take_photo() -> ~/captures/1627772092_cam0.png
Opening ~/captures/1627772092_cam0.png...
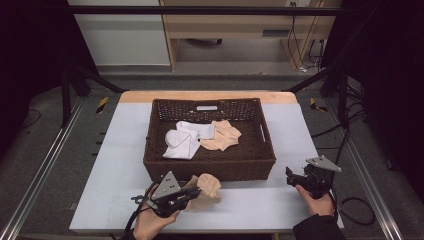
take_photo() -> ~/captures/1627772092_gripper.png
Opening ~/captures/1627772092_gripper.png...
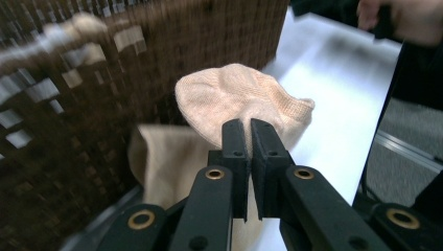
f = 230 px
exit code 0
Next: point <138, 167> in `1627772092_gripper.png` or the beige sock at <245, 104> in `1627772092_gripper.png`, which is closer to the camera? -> The beige sock at <245, 104> in `1627772092_gripper.png`, I think.
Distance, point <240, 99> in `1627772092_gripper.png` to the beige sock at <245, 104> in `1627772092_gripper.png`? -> I'd say 0.4 inches.
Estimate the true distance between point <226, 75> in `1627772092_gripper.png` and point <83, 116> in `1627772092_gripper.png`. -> It's about 3.6 inches.
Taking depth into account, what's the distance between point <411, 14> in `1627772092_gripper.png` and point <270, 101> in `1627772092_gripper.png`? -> approx 11.0 inches
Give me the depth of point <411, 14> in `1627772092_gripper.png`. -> Roughly 11.2 inches from the viewpoint.
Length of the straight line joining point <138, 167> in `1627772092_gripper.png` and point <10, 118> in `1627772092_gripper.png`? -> It comes to 3.2 inches.
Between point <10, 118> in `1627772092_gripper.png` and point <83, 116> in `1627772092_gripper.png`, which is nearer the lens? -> It's point <10, 118> in `1627772092_gripper.png`.
